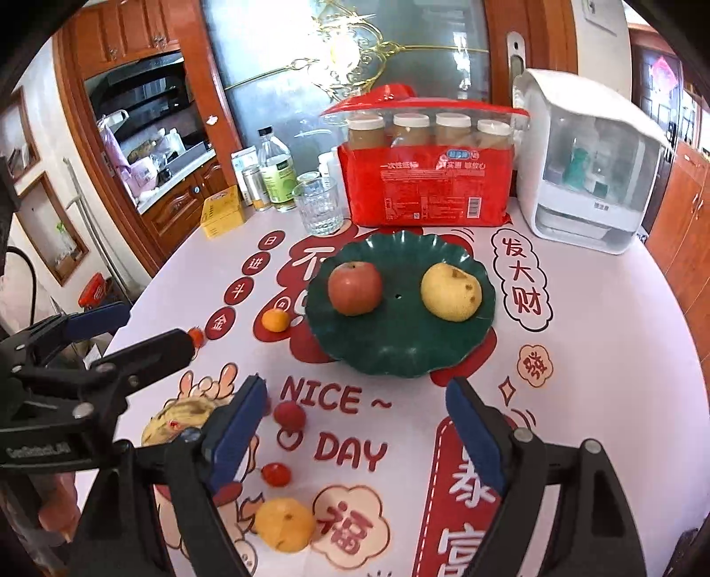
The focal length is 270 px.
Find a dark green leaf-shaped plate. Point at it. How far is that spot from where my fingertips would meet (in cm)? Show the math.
Where the fingertips would meet: at (358, 380), depth ≈ 12.9 cm
Dark green leaf-shaped plate: at (400, 339), depth ≈ 30.9 cm
Forward = object depth - fingertip depth = 30.9 - 12.9 = 18.0 cm
Right of the fingertips ≈ 5.0 cm
Down from the fingertips ≈ 0.3 cm
Total distance = sqrt(forward^2 + right^2 + down^2) = sqrt(18.0^2 + 5.0^2 + 0.3^2) = 18.7 cm
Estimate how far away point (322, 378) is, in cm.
29.9
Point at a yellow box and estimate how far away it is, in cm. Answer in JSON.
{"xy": [222, 215], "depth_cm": 54.0}
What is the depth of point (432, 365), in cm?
26.2
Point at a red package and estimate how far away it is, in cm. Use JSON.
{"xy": [425, 185], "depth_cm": 38.4}
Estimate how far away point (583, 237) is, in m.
0.356
